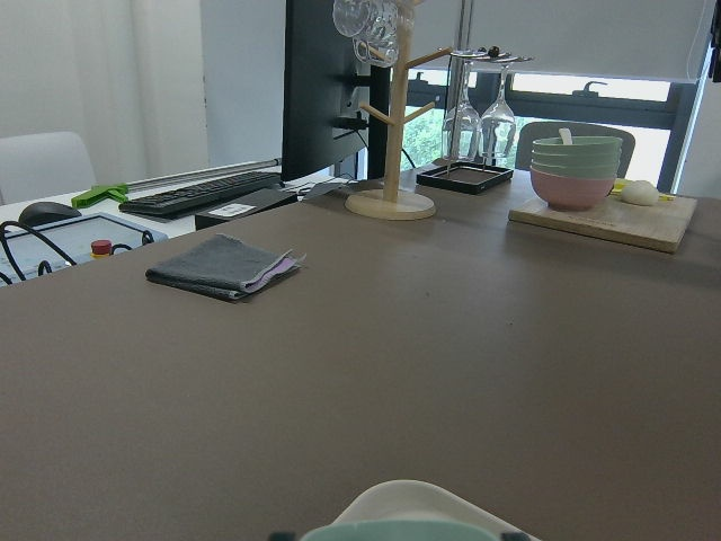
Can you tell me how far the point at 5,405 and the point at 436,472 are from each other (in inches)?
11.35

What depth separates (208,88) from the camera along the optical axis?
2220 millimetres

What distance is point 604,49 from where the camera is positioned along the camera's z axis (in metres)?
2.047

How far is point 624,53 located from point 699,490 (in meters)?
2.141

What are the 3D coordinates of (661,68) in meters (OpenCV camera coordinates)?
(1.145, -0.783, 1.987)

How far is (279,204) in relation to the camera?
101.6 cm

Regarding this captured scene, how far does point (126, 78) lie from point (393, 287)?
89.22 inches

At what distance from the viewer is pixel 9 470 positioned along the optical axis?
0.975ft

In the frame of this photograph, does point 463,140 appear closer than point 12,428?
No

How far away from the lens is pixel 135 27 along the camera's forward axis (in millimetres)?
2257

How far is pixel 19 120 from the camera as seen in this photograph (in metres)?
2.277

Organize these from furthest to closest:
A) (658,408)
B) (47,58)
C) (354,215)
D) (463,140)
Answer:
(47,58) > (463,140) > (354,215) > (658,408)

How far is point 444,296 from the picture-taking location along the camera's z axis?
0.546 metres

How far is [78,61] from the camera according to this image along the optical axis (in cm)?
237.2

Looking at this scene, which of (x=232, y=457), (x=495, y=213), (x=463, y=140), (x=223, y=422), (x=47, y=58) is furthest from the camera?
(x=47, y=58)

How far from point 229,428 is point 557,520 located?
0.203 m

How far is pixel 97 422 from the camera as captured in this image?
33.9 cm

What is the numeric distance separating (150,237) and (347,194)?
0.352 meters

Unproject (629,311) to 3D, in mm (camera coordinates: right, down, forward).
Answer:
(273, 39, 534)

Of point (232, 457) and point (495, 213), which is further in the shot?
point (495, 213)

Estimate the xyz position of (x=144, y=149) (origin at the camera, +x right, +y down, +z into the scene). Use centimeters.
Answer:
(-101.9, -58.6, 246.8)

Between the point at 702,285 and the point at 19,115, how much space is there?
2611 millimetres

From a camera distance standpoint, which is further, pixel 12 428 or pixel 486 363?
pixel 486 363
